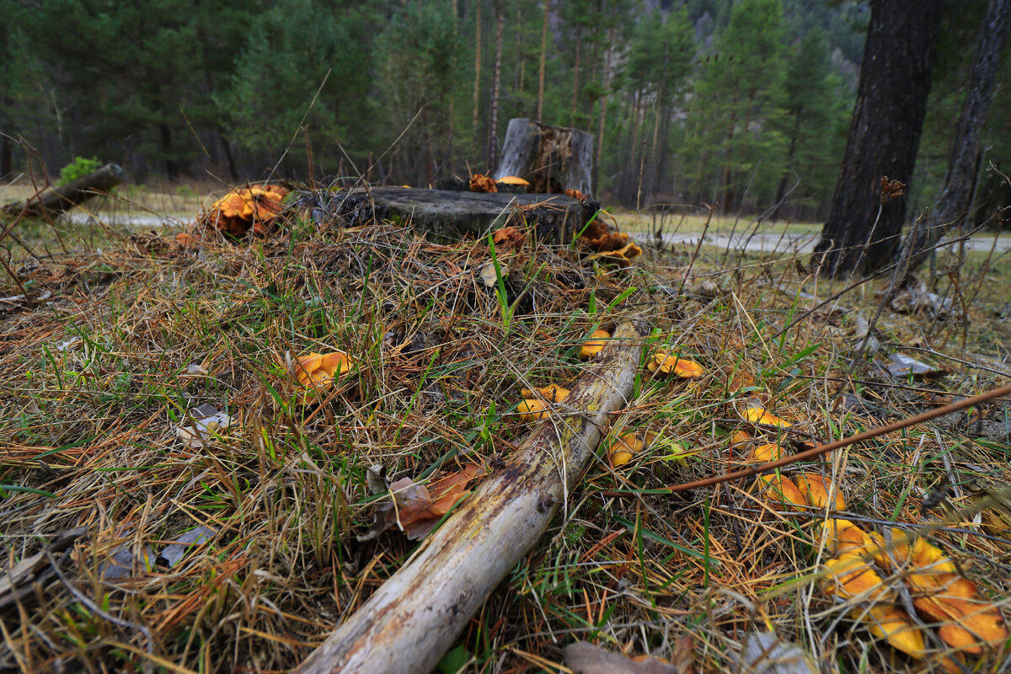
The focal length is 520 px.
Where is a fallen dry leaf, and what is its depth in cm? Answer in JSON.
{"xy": [421, 503], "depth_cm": 31.9}
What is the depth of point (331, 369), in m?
0.406
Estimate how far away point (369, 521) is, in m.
0.326
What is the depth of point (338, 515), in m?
0.313
